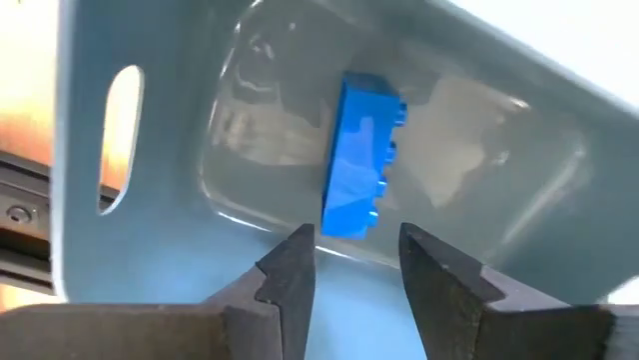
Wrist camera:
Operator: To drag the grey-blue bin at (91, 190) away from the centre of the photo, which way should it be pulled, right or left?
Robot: left
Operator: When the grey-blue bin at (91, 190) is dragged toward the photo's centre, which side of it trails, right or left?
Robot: left
